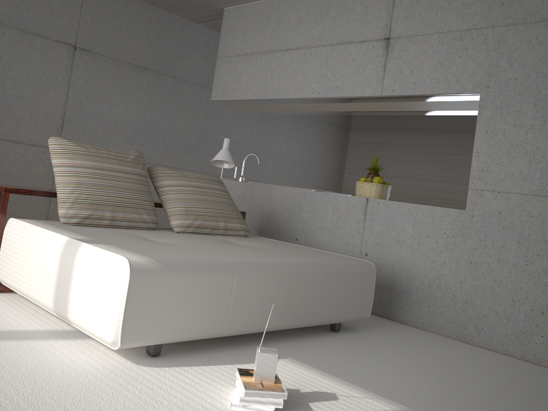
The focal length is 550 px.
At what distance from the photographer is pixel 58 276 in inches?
121

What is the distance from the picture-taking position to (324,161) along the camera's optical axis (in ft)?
32.3

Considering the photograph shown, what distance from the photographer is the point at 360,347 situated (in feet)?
12.1

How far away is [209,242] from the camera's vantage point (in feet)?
12.8

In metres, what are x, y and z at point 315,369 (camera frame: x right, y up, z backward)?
(0.23, -0.90, -3.09)

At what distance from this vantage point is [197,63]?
7589mm

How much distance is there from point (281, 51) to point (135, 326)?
4038mm

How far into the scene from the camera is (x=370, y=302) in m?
4.14

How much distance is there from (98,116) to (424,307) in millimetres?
4428

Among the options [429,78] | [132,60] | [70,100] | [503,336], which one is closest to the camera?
[503,336]

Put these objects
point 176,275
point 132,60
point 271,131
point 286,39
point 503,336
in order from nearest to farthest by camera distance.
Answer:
1. point 176,275
2. point 503,336
3. point 286,39
4. point 132,60
5. point 271,131

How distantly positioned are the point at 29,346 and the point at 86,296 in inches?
14.0

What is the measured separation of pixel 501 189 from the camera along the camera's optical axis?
4.17 meters

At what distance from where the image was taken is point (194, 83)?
760 cm

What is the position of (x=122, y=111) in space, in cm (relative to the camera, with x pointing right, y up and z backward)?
(-192, 119, -687)

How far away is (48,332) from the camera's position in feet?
10.0

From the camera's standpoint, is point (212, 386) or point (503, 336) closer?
point (212, 386)

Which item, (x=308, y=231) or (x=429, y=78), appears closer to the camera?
(x=429, y=78)

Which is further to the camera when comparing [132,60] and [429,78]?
[132,60]

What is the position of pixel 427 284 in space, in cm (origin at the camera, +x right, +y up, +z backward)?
(126, -64, -454)

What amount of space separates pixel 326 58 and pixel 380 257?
6.84ft

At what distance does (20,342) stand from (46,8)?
14.8ft

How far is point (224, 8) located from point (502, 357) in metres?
5.01
